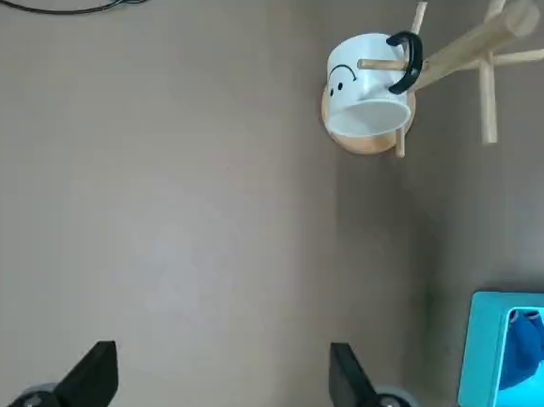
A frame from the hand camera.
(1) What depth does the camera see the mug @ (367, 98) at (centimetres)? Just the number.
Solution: 39.6
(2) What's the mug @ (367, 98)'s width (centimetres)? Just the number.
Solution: 9.9
